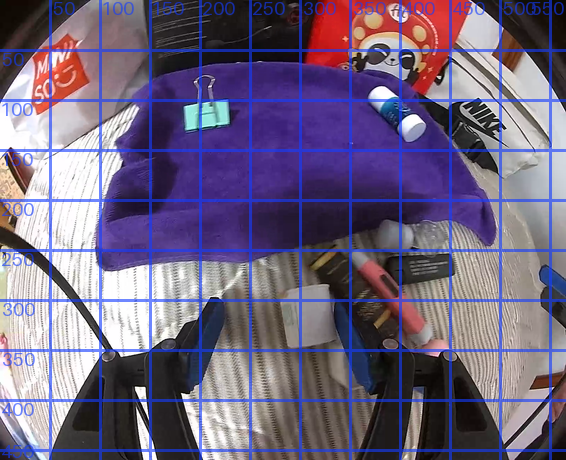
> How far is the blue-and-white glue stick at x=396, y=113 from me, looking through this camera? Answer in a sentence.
The depth is 18.7 cm.
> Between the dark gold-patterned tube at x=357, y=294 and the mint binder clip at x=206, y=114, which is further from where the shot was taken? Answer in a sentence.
The mint binder clip lies farther out.
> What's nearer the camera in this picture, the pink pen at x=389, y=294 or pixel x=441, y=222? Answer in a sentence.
The pink pen at x=389, y=294 is in front.
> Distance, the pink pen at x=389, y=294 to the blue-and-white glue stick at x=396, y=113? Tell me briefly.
Somewhere around 20.2 cm.
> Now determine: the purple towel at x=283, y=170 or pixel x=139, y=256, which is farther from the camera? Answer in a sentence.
I think the purple towel at x=283, y=170.
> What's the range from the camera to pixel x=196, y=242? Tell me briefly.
About 11.6 cm.
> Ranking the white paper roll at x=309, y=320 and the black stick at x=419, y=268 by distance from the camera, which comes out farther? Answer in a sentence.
I'd go with the black stick.
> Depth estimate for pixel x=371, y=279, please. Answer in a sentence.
That's 13.0 cm.
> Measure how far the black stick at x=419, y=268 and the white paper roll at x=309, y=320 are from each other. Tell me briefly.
Close to 9.8 cm.
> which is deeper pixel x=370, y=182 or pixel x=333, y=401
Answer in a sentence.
Pixel x=370, y=182 is the more distant one.
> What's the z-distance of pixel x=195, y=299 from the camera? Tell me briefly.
12.6 cm, roughly.
